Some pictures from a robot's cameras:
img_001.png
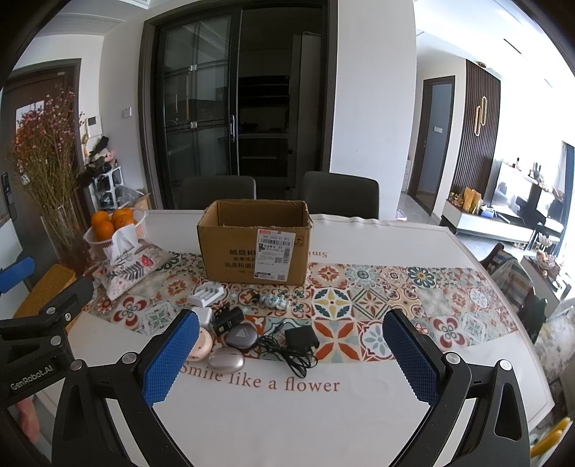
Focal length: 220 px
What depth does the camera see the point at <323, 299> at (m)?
Roughly 0.48 meters.
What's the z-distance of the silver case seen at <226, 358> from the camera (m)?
Roughly 0.32 meters.
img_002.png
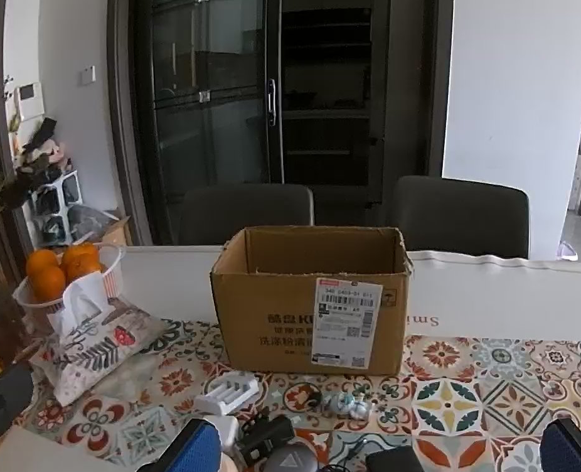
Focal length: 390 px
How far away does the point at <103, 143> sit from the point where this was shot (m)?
Roughly 1.86 meters.
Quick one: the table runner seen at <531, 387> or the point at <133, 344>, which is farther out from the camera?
The point at <133, 344>.
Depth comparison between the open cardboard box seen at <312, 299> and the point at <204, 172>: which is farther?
The point at <204, 172>.
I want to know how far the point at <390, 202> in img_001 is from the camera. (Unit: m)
Roughly 1.66 meters.
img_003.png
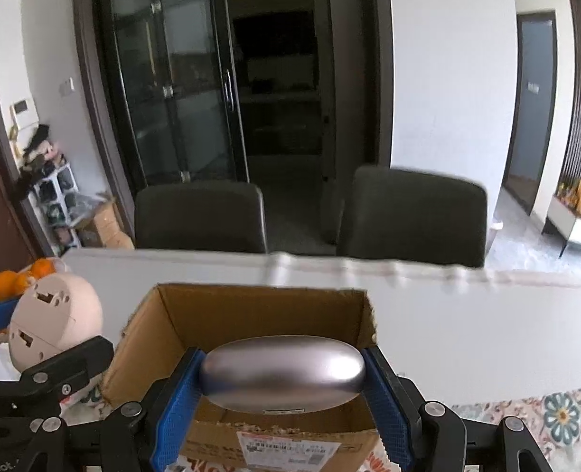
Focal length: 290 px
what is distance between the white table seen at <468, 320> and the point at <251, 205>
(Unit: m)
Roughly 0.48 meters.
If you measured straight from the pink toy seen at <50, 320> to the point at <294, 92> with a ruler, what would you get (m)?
Roughly 3.32 meters.
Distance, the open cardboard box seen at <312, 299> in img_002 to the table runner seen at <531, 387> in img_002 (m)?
Roughly 0.32 meters.
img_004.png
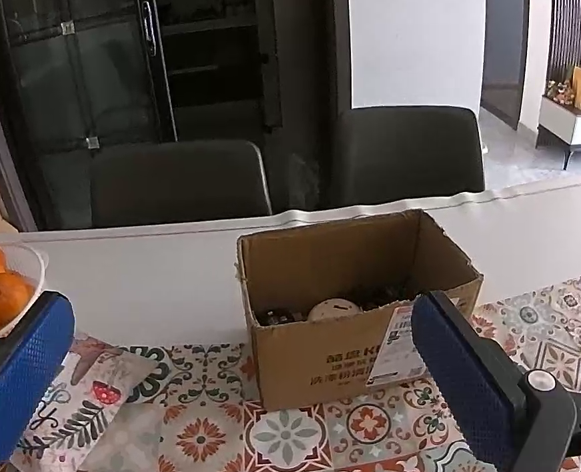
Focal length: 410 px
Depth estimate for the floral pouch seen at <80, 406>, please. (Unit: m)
Roughly 0.38 meters.
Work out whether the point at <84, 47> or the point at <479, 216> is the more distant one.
The point at <84, 47>.
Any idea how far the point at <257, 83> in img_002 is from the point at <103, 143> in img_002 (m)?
Roughly 0.86 meters.
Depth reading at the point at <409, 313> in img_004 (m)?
Roughly 0.38 meters.
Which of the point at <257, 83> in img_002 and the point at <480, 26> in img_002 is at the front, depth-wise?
The point at <480, 26> in img_002.
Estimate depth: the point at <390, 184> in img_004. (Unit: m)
Roughly 0.95 meters.
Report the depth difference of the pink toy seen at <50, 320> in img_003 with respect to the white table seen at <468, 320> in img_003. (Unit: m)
Roughly -0.30 meters.
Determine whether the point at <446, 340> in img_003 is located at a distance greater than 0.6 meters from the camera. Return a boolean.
False
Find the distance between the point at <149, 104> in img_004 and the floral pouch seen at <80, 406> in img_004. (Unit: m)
Roughly 1.39 meters.
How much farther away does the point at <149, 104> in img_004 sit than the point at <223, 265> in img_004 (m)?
Roughly 0.86 meters.
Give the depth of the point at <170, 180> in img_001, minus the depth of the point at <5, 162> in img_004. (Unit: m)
0.25 meters.
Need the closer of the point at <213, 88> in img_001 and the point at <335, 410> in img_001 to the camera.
The point at <335, 410> in img_001.
